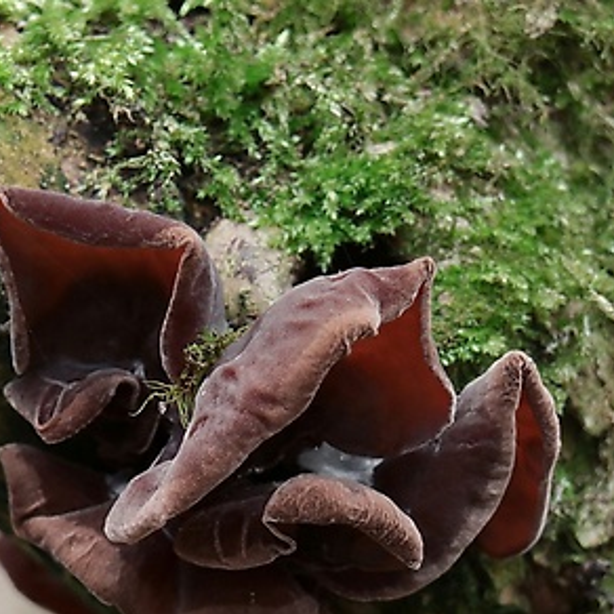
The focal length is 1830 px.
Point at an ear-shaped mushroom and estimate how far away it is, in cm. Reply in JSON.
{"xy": [299, 369], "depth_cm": 30.4}
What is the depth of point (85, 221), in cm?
33.1
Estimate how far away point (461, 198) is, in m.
0.360
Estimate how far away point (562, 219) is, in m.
0.365
